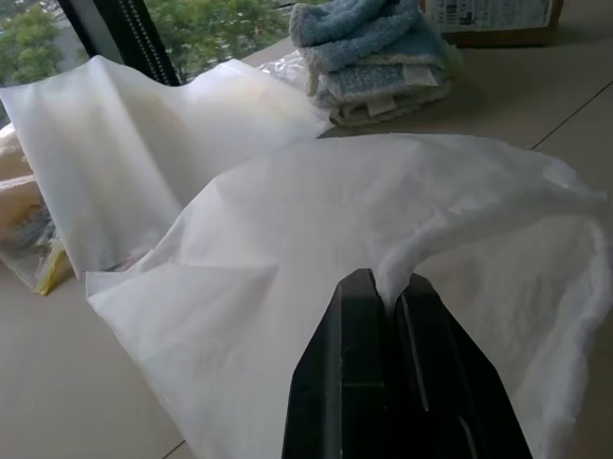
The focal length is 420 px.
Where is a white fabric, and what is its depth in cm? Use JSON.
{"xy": [123, 147], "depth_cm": 29.6}
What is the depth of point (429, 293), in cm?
7.7
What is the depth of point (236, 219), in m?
0.173
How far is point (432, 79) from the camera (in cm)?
32.0
